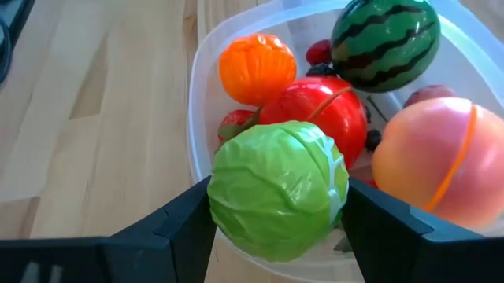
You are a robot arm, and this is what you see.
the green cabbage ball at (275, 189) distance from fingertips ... 3.6cm
